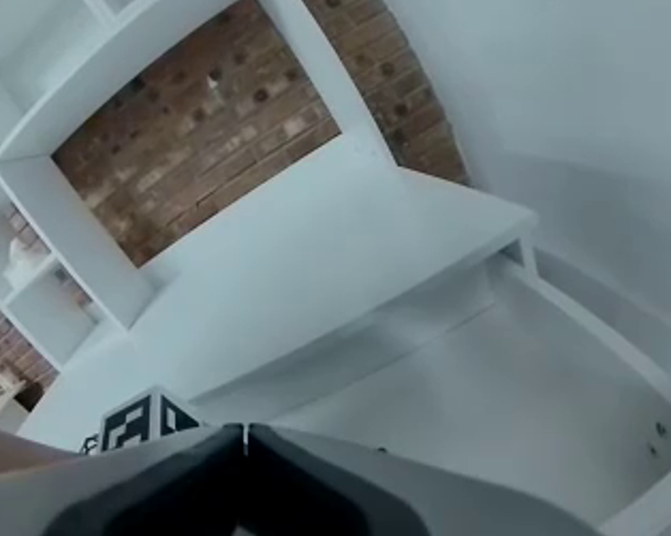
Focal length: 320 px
I'd like the distance from the camera to the point at (x=99, y=370).
About 0.549m.
Checking: how far is the point at (x=180, y=171) from my camera right now?
About 0.829m.
Okay, the point at (x=99, y=270) versus the point at (x=464, y=195): which one's closer to the camera?
The point at (x=464, y=195).
Can you tell if the point at (x=266, y=26) is closer to the camera than the point at (x=139, y=385)? Yes or no?
No.
